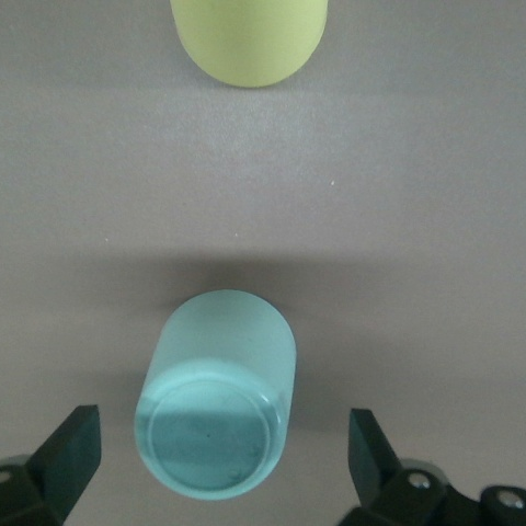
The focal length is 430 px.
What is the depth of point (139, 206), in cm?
22.4
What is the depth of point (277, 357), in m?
0.183
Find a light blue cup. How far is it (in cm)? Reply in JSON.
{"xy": [214, 406], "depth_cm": 15.1}
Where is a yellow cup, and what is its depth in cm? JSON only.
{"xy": [248, 43], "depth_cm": 17.0}
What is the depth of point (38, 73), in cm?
21.5
